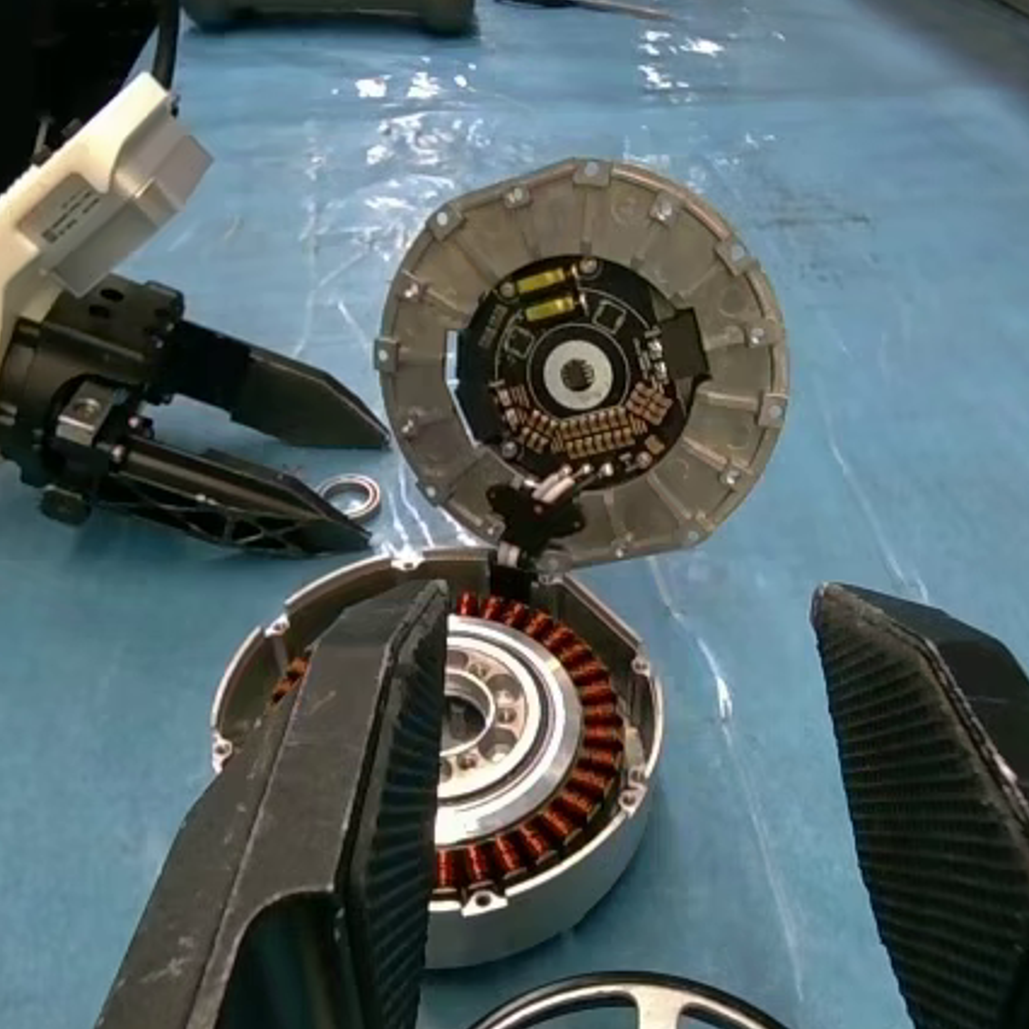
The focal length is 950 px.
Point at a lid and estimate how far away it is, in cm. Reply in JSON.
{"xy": [585, 365], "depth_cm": 21.5}
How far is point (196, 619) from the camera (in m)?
0.255
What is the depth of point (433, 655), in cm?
9.1
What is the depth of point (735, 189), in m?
0.480
